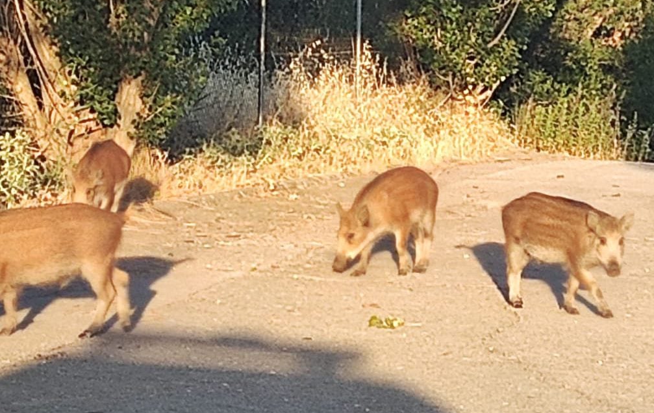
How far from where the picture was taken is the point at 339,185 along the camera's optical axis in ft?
51.5

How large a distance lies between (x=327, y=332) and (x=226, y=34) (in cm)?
1564

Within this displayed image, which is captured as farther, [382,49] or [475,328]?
[382,49]

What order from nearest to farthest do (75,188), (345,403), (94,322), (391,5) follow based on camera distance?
(345,403) → (94,322) → (75,188) → (391,5)

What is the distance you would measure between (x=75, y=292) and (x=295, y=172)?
24.2 feet

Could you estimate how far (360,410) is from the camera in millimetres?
6476

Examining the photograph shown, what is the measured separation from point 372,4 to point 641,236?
43.3 ft

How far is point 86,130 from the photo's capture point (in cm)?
1366

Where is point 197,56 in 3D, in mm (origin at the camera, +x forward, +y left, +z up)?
(15202, 1613, 1859)

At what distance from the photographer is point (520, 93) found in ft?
81.1

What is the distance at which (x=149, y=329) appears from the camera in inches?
322

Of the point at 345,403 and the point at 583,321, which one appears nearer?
the point at 345,403

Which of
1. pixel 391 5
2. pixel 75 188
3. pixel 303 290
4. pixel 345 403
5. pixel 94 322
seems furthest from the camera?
pixel 391 5

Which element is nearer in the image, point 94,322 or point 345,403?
point 345,403

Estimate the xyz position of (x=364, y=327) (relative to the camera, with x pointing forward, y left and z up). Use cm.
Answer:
(844, -26, -84)

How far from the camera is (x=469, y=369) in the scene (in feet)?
24.4

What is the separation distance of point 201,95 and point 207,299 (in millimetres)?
8485

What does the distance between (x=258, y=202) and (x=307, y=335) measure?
232 inches

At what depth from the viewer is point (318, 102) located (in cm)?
1992

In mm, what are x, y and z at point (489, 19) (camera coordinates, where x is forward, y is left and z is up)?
(22051, -2911, 3348)

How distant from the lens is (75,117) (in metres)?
13.5

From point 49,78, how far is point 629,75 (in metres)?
15.2

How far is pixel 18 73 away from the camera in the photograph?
538 inches
